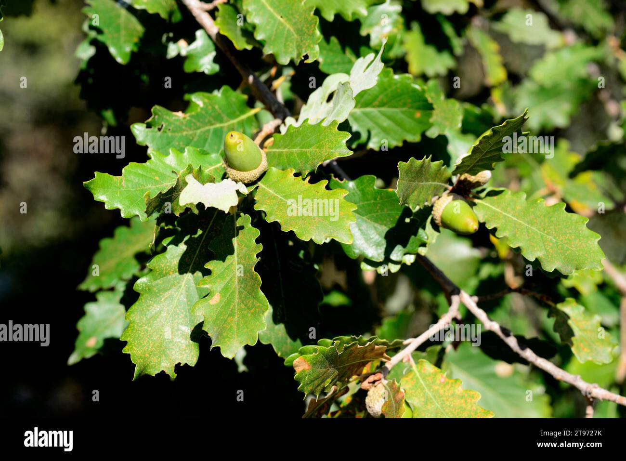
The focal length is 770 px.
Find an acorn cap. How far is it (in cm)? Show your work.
Pixel: (246, 174)
Endpoints: (227, 175), (267, 166)
Size in the image = √((267 - 227)² + (175 - 166)²) = 41 px
Actual size ≈ 1.6 cm
Depth = focal length × actual size / size in the image = 770 × 1.6 / 41 = 30.0 cm
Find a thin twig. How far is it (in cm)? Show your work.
Pixel: (425, 334)
Endpoints: (382, 373), (459, 302)
Size in the image = √((459 - 382)² + (373 - 302)²) = 105 px
Actual size ≈ 4.3 cm
Depth = focal length × actual size / size in the image = 770 × 4.3 / 105 = 31.5 cm
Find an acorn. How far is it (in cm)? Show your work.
Pixel: (243, 158)
Endpoints: (230, 131), (254, 180)
Size in the image = √((254 - 230)² + (180 - 131)²) = 55 px
Actual size ≈ 2.1 cm
Depth = focal length × actual size / size in the image = 770 × 2.1 / 55 = 29.4 cm
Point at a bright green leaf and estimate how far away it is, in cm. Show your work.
Pixel: (541, 231)
Endpoints: (476, 200), (601, 263)
Size in the image = √((601 - 476)² + (263 - 200)²) = 140 px
Actual size ≈ 5.5 cm
Depth = focal length × actual size / size in the image = 770 × 5.5 / 140 = 30.2 cm
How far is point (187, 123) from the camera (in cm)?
33.7
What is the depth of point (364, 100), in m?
0.351
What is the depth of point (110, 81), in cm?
40.0
